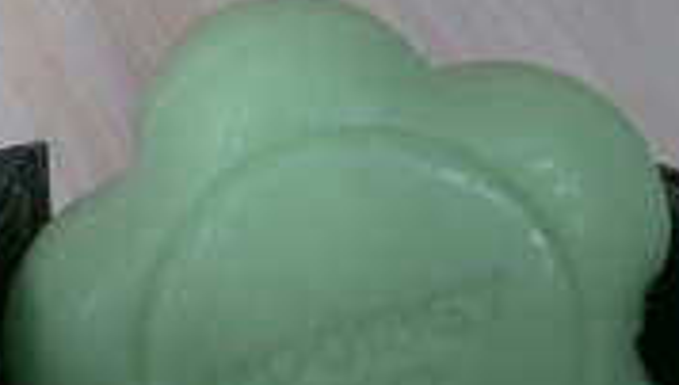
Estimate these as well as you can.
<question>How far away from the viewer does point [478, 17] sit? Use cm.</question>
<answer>Estimated at 16.2cm.</answer>
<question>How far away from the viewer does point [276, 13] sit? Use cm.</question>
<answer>Estimated at 7.4cm.</answer>
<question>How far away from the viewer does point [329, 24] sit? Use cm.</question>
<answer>Estimated at 7.4cm.</answer>
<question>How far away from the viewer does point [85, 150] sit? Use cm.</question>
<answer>Estimated at 15.3cm.</answer>
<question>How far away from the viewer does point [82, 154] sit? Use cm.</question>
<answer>Estimated at 15.3cm.</answer>
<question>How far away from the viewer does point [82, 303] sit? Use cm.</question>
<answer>Estimated at 7.1cm.</answer>
